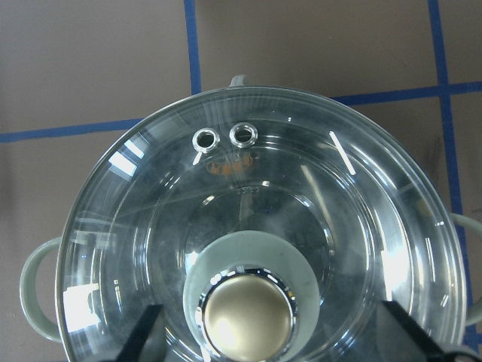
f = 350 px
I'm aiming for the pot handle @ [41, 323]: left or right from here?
Left.
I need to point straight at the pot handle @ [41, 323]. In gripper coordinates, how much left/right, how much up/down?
145 millimetres to the left / 41 millimetres down.
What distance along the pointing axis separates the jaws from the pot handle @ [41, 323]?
65 millimetres.
